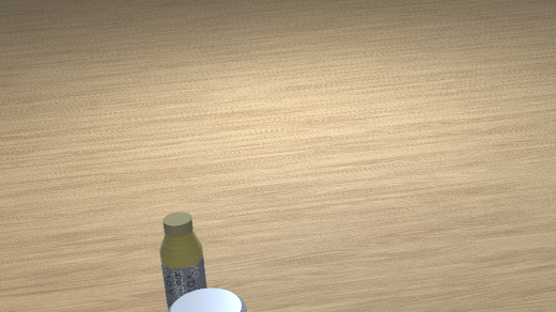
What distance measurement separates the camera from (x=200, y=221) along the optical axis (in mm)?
994

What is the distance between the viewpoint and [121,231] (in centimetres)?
98.1

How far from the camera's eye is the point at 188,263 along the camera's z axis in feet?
2.492

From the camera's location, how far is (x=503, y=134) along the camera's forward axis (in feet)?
3.972

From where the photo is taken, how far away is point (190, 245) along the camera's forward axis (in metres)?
0.759

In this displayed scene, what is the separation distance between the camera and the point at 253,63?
1.669 meters

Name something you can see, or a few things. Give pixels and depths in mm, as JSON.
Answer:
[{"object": "bottle", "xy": [181, 258], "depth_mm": 755}]

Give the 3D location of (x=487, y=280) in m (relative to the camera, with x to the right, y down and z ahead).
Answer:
(0.233, 0.139, 0.830)

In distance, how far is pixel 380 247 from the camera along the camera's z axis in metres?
0.907

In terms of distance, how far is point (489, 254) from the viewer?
2.882 feet
